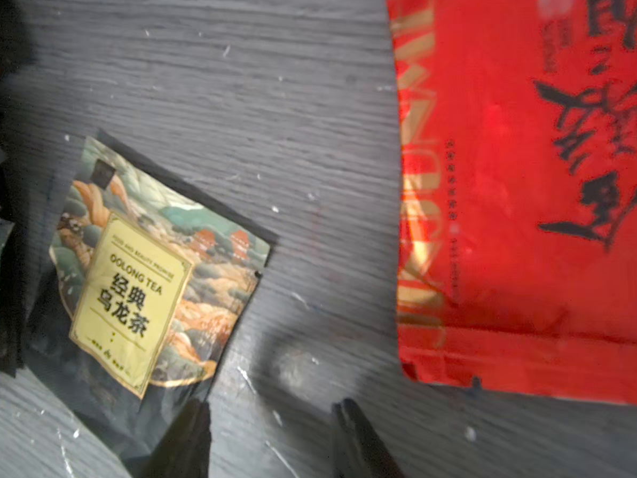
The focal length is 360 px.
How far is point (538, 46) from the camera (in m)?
0.07
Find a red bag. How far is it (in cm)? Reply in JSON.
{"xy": [542, 289], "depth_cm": 7.5}
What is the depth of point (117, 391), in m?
0.13
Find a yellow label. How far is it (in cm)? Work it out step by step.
Pixel: (136, 280)
Edge pixels: (102, 366), (151, 238)
Span in pixels = sqrt((151 - 102)**2 + (366 - 238)**2) = 137 px
Physical span ~ 4.8 cm
Distance from the camera = focal length * physical span / span in pixels = 360 * 4.8 / 137 = 12.6 cm
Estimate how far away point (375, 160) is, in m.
0.10
